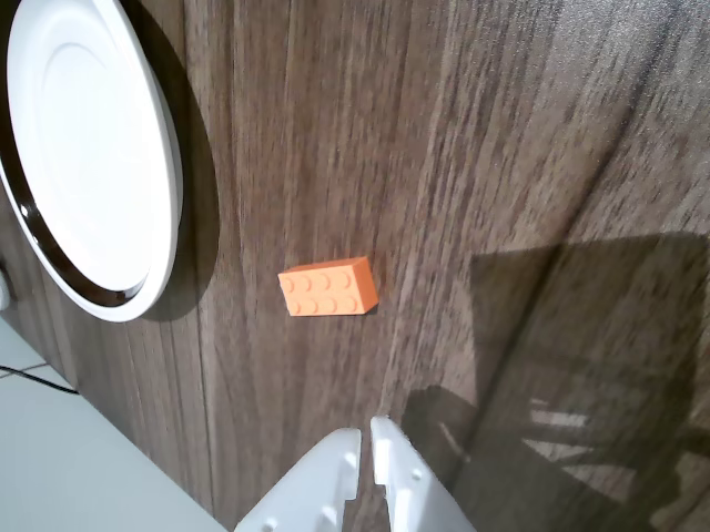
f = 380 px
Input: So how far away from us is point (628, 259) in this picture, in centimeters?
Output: 9.4
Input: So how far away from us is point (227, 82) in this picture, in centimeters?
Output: 15.1
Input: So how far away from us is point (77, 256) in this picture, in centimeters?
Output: 24.9
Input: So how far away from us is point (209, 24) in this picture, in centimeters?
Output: 14.7
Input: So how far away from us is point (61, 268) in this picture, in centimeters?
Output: 24.9
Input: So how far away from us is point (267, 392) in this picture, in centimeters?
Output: 20.4
